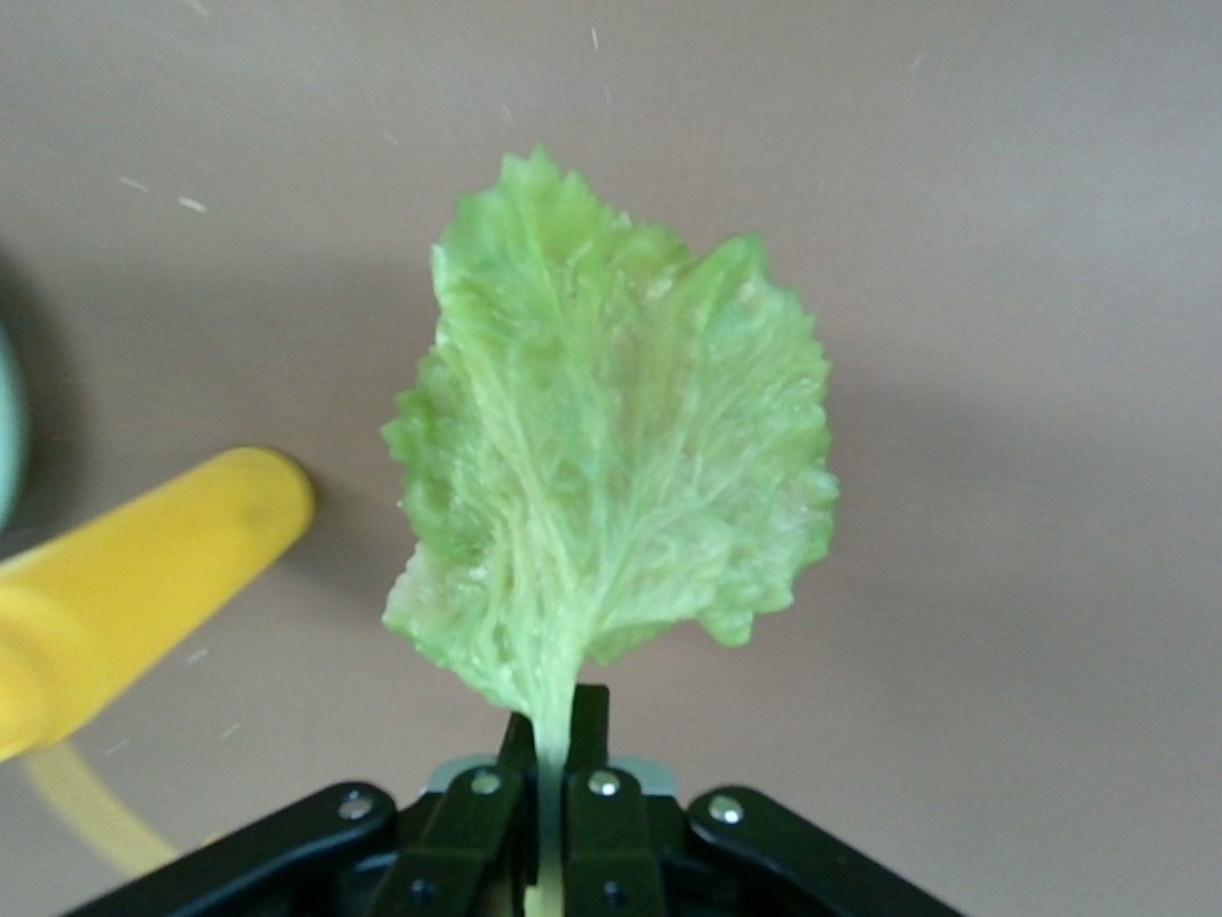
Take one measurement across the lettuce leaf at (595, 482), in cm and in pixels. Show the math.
True span ≈ 10.3 cm
Endpoints: (503, 705), (690, 253)
Span in the image = √((690 − 503)² + (705 − 253)²) = 489 px
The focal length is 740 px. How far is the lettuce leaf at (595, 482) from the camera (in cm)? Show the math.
Distance from the camera = focal length × true span ÷ span in the image = 740 × 10.3 ÷ 489 = 15.6 cm
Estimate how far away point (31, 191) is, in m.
0.285
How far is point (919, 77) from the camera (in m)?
0.260
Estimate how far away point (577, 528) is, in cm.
15.2
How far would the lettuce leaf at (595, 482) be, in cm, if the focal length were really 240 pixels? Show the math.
Distance from the camera = focal length × true span ÷ span in the image = 240 × 10.3 ÷ 489 = 5.1 cm
